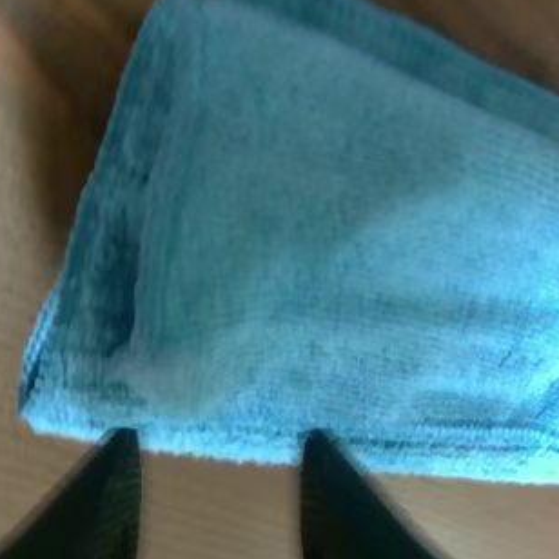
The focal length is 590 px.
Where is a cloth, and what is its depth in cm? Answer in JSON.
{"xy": [394, 258], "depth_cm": 14.0}
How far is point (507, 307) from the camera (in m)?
0.160
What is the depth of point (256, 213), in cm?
12.3
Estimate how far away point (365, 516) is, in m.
0.064
